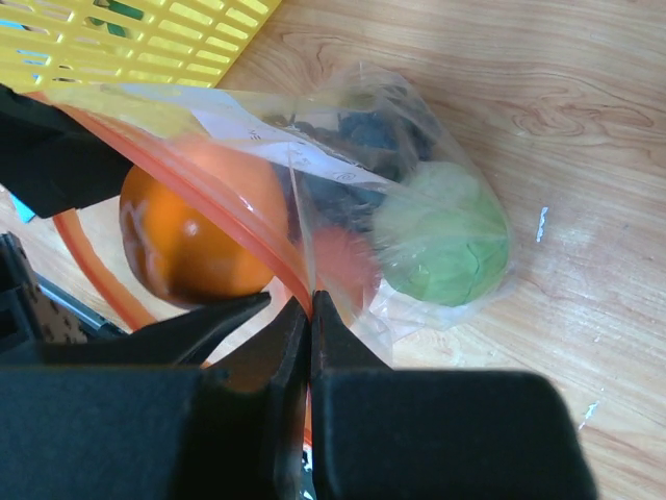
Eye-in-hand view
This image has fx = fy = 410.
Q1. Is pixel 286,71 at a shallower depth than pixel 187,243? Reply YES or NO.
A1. NO

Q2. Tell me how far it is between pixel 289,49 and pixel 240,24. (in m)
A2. around 0.046 m

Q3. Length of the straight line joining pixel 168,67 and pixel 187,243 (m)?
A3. around 0.216 m

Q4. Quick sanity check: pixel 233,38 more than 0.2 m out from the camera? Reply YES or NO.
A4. YES

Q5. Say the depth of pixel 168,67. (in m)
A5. around 0.312 m

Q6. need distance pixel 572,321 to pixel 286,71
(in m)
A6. around 0.306 m

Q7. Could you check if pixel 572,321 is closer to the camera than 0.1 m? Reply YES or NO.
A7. NO

